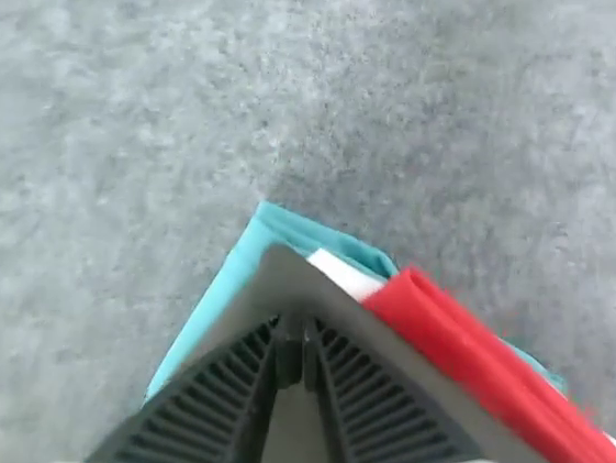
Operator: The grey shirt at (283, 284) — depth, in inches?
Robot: around 5.1 inches
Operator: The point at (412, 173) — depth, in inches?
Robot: around 7.2 inches
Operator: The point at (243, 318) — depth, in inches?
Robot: around 5.1 inches
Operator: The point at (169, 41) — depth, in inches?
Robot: around 6.6 inches
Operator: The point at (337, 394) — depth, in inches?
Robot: around 3.9 inches
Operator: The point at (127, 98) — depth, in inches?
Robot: around 6.5 inches
